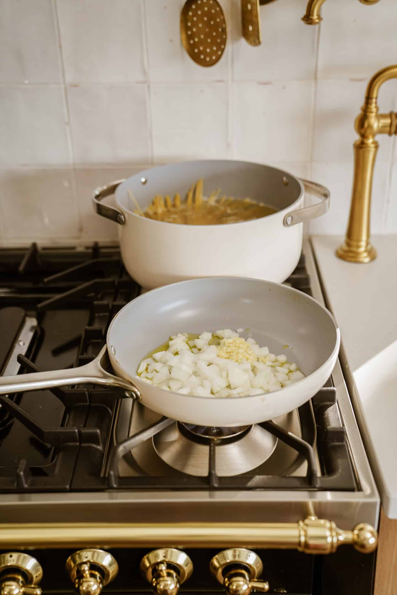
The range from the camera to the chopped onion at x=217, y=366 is one hundred four centimetres.
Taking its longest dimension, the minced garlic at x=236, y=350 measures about six centimetres.
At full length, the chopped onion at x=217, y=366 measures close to twenty centimetres.
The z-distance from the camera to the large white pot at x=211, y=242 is one hundred twelve centimetres.
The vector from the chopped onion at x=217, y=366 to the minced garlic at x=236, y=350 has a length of four centimetres.
